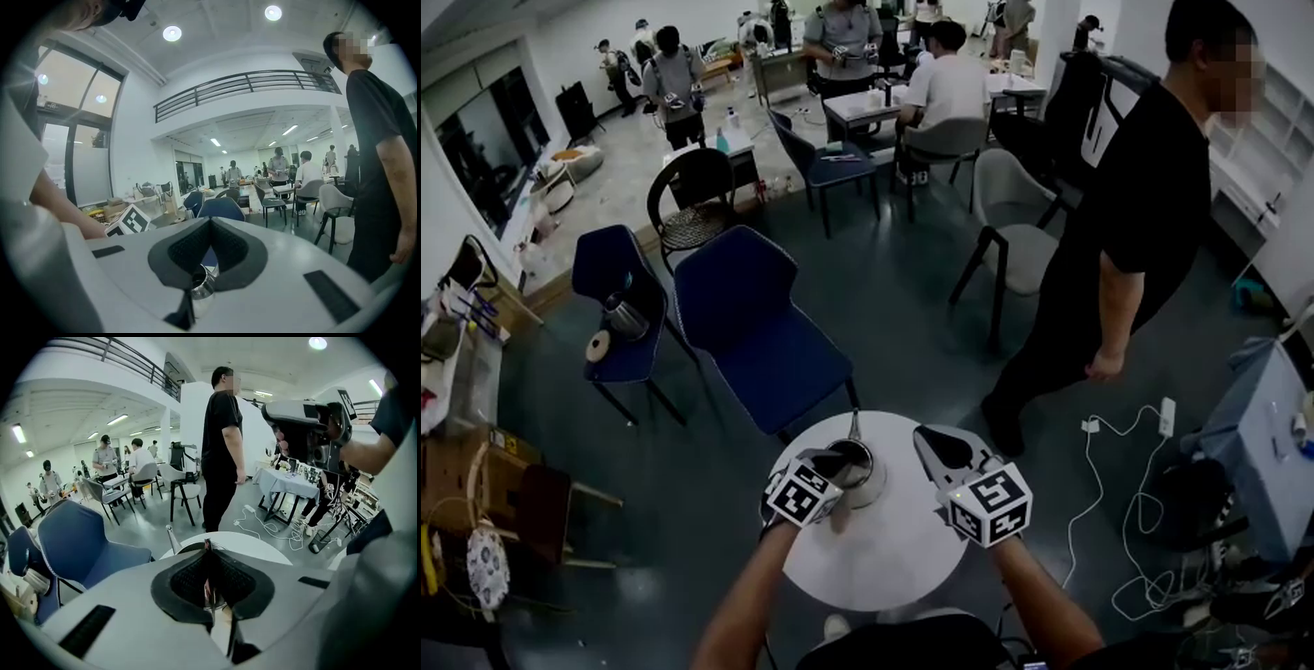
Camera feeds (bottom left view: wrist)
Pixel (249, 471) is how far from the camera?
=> 3.70 m
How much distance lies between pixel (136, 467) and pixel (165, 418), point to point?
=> 2.55 m
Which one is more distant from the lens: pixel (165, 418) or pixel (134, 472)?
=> Pixel (165, 418)
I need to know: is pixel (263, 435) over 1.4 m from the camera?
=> Yes
